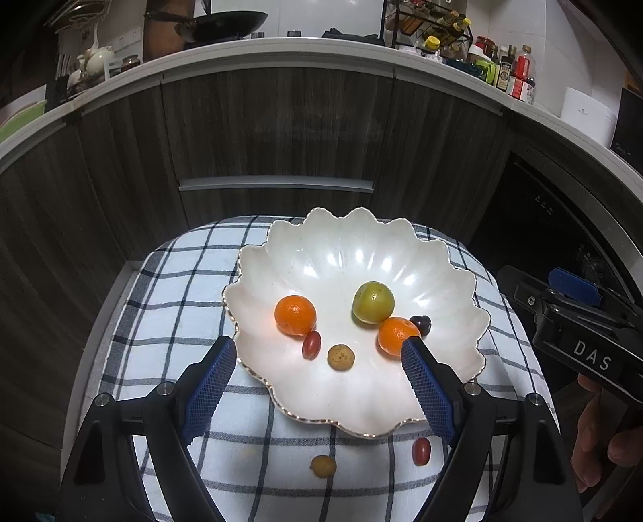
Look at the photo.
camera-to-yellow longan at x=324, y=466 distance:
164 millimetres.
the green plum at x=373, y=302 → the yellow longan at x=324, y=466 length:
170 millimetres.
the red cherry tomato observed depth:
243 millimetres.
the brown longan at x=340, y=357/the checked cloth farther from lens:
The checked cloth.
